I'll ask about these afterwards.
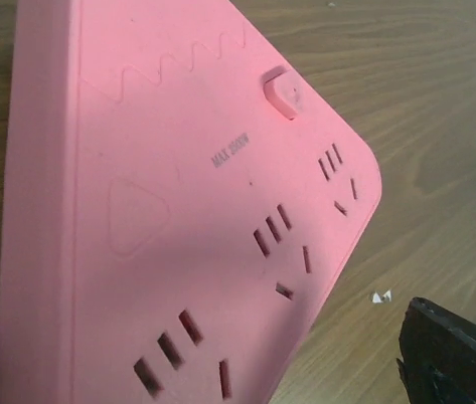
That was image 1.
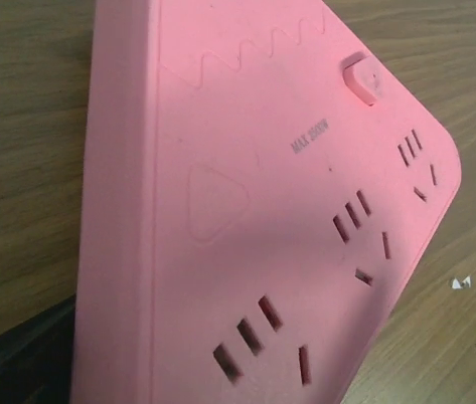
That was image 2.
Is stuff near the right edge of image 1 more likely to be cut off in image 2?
yes
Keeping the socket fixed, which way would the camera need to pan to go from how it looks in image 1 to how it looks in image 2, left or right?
left
